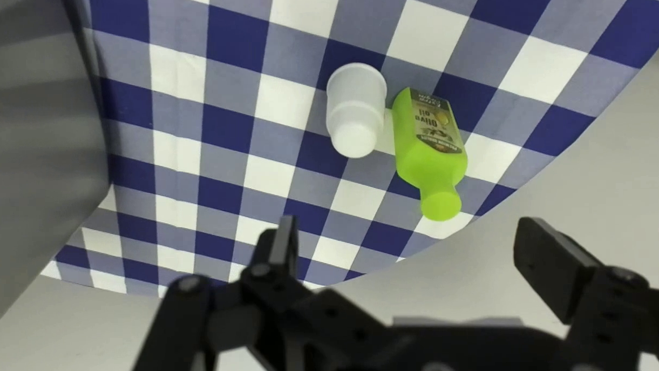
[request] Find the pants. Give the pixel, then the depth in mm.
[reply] I can't see the pants here.
[request] i need the depth for point (578, 133)
(Unit: mm) No need to be exact.
[reply] 306 mm.
